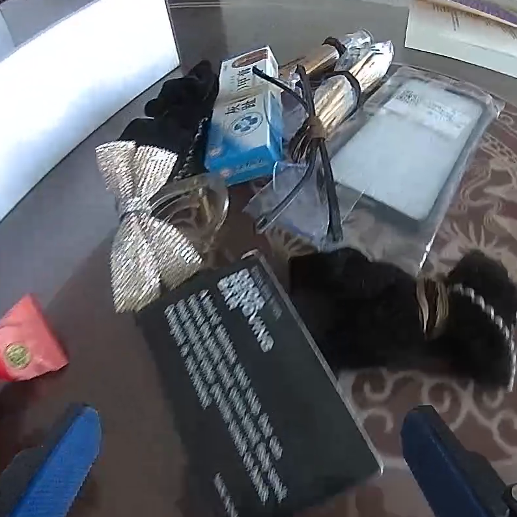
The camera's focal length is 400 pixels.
From the bagged phone case located at (411, 151) to the blue-white carton located at (248, 123) it is 105 millimeters.
In reality, the black box is 58 millimeters wide.
The z-distance from the camera to the black headband is 199 millimeters.
Depth-wise, of the black box and the bagged phone case, the nearer is the black box.
